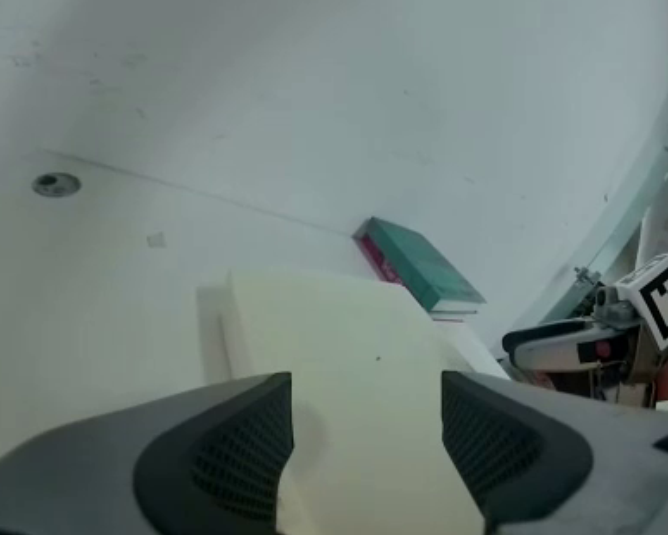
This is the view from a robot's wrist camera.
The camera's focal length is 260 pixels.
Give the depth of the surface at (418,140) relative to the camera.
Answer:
About 475 millimeters.
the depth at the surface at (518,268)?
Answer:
About 969 millimeters.
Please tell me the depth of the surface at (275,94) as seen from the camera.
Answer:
About 360 millimeters.
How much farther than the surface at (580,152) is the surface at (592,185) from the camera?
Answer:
About 158 millimeters.
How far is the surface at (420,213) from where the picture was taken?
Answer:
About 601 millimeters.
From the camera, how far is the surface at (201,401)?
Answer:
About 69 millimeters.
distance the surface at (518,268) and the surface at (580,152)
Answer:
About 545 millimeters.
